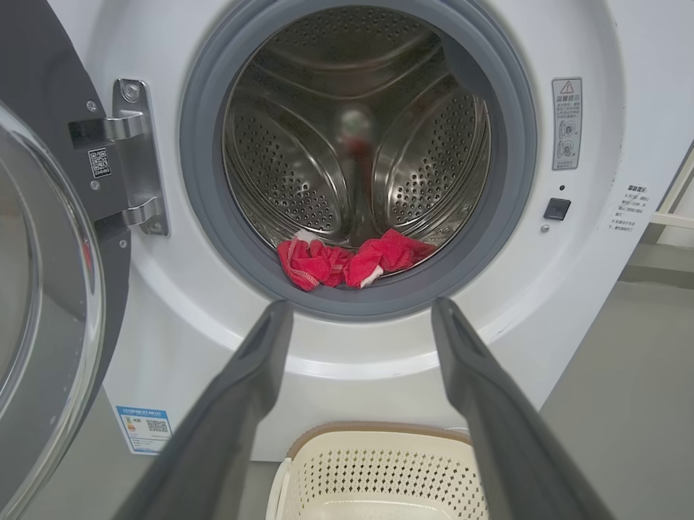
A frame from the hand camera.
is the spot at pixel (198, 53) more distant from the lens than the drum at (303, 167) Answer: nope
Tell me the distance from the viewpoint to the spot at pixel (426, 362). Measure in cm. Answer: Roughly 44 centimetres.
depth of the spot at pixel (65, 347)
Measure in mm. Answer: Depth: 218 millimetres.
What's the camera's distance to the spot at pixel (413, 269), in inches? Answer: It's roughly 17 inches from the lens.
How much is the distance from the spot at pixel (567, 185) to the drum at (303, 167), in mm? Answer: 483 millimetres or so.
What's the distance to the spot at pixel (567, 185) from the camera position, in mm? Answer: Somewhere near 344 millimetres.
